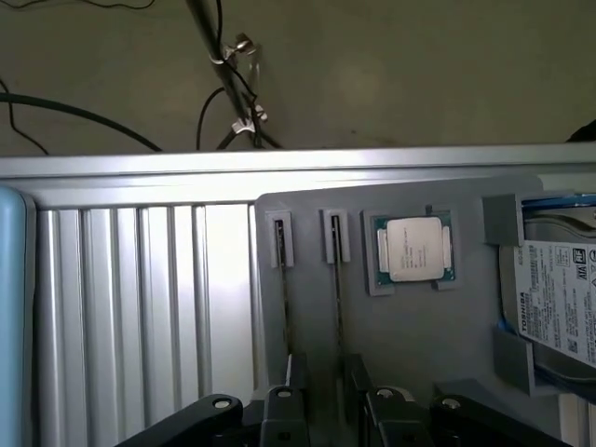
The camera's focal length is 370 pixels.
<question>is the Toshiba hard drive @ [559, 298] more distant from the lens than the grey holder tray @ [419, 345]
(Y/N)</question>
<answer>N</answer>
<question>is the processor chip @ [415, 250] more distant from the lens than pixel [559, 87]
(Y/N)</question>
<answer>N</answer>
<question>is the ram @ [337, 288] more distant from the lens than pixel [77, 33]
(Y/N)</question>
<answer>N</answer>
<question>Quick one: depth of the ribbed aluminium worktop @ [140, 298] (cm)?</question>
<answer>25.6</answer>
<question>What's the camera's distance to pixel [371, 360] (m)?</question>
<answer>0.256</answer>
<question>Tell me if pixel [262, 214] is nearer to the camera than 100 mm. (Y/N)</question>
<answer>N</answer>
